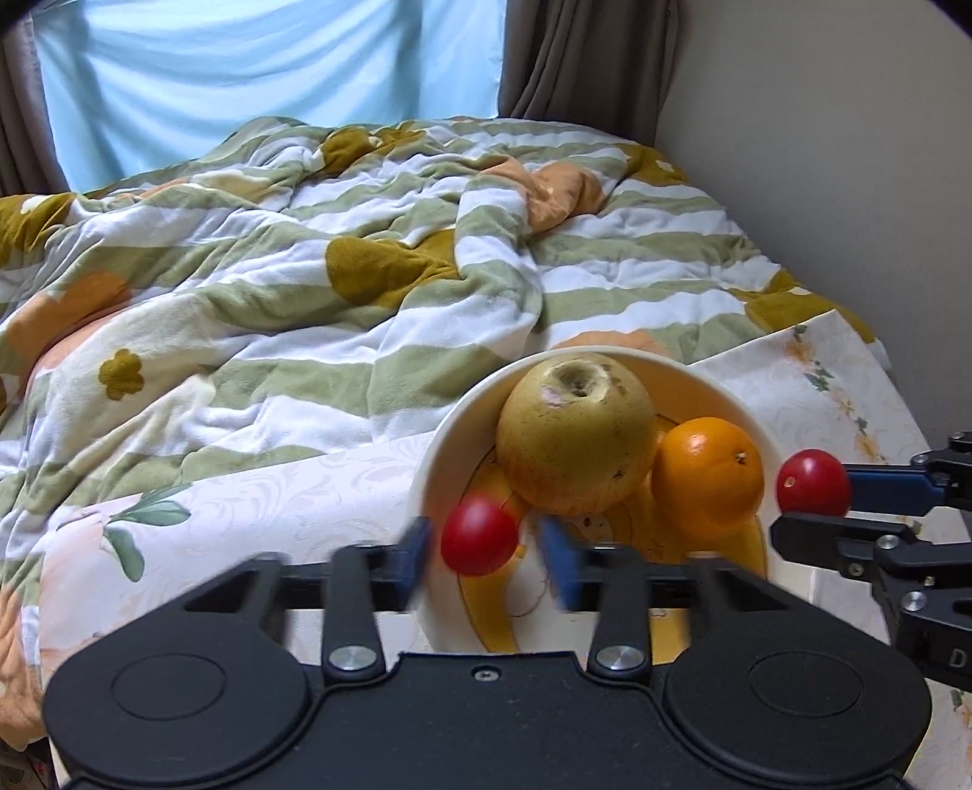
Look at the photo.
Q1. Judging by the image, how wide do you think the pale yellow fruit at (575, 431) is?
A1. 66 millimetres

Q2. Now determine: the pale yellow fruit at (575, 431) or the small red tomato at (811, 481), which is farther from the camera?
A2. the pale yellow fruit

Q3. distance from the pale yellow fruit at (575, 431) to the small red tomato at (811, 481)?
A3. 89 millimetres

